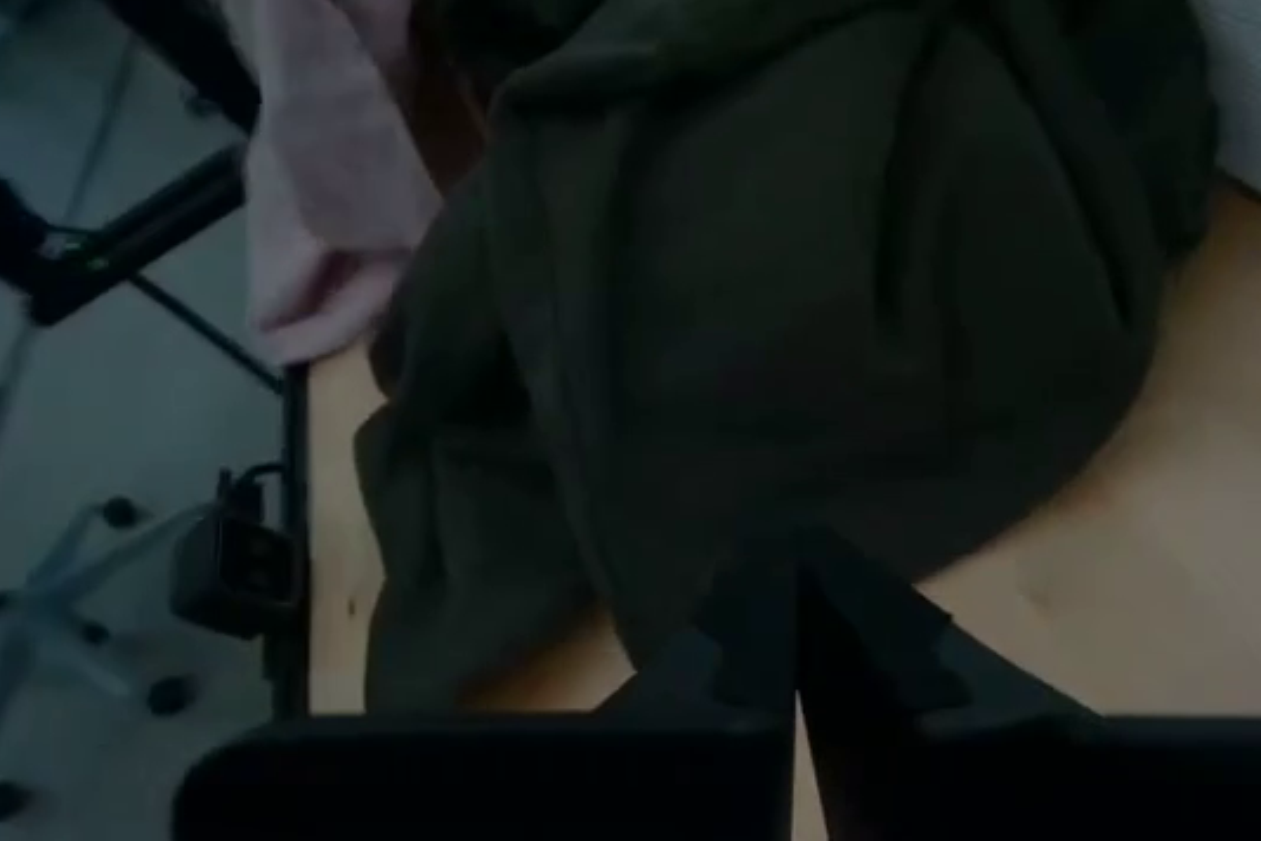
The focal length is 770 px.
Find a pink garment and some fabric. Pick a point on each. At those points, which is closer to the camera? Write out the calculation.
Pink garment: at (343, 199), depth ≈ 43.1 cm
Fabric: at (778, 298), depth ≈ 25.0 cm
Compare the depths: 25.0 < 43.1
Answer: fabric
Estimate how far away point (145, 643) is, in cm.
154.1
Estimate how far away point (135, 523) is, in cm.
176.3
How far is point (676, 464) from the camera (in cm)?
26.7
